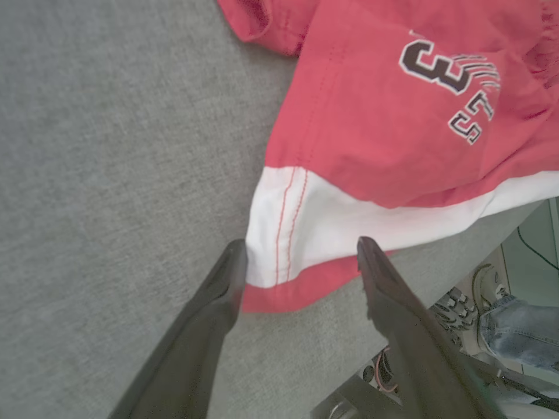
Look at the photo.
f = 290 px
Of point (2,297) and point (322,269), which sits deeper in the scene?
Point (322,269)
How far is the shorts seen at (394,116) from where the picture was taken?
Approximately 11.1 cm
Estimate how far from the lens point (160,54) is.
Approximately 10.8 cm
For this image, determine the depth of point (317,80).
Approximately 11.6 cm
